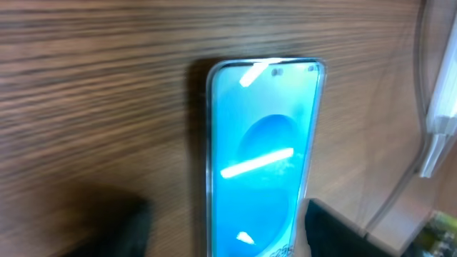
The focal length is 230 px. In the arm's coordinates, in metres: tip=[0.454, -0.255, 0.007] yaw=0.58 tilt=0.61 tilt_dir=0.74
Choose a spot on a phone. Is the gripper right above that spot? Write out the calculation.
Phone: pixel (264, 91)
Where the gripper would land: (210, 194)
Gap right in the picture ≈ 0.028 m
Gap up in the picture ≈ 0.045 m
Picture right, in the arm's axes = (cos(yaw), sin(yaw)) = (cos(0.58), sin(0.58)) = (0.836, 0.548)
Picture up, in the arm's axes = (-sin(yaw), cos(yaw)) = (-0.548, 0.836)
Move = gap right · picture right + gap up · picture up = 0.028 · (0.836, 0.548) + 0.045 · (-0.548, 0.836) = (-0.001, 0.053) m
Goal = tip + move = (0.454, -0.255) + (-0.001, 0.053) = (0.453, -0.202) m
Distance to move = √((-0.001)² + 0.053²) = 0.053 m
Lined up (within 0.02 m)? 0.053 ≥ 0.02, so no
